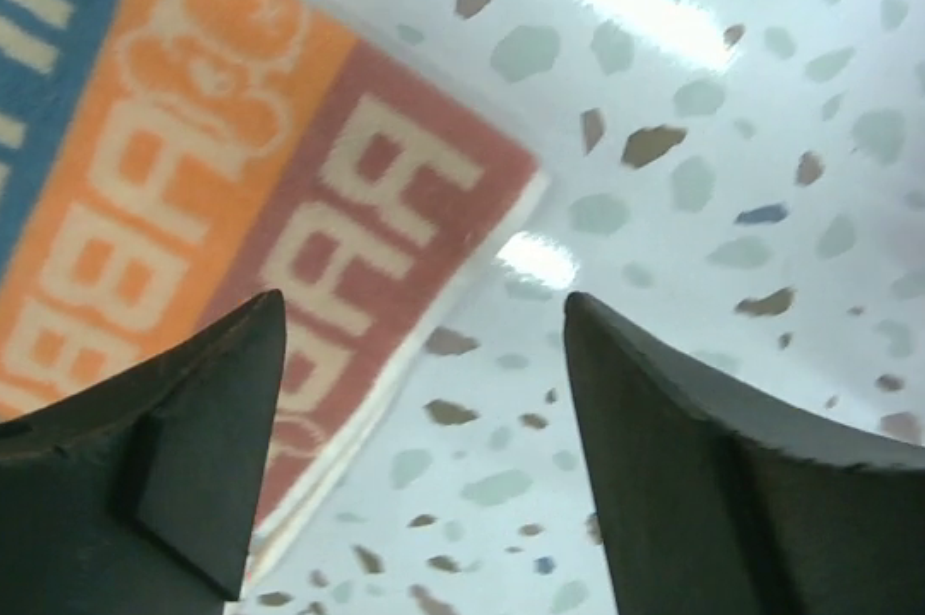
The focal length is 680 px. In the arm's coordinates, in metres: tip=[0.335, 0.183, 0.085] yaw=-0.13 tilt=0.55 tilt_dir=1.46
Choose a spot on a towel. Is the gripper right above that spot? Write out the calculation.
Towel: pixel (125, 139)
Where the gripper would land: (427, 214)
Error right in the image ~ -0.093 m
Error up in the image ~ 0.024 m
Image right, in the arm's axes = (cos(yaw), sin(yaw)) = (cos(-0.13), sin(-0.13)) = (0.992, -0.130)
Image up, in the arm's axes = (-sin(yaw), cos(yaw)) = (0.130, 0.992)
Move = error right * image right + error up * image up = -0.093 * (0.992, -0.130) + 0.024 * (0.130, 0.992) = (-0.089, 0.036) m
Goal = tip + move = (0.335, 0.183) + (-0.089, 0.036) = (0.246, 0.219) m
Distance to move = sqrt((-0.089)**2 + 0.036**2) = 0.096 m
Lined up (within 0.02 m)? 0.096 >= 0.02, so no
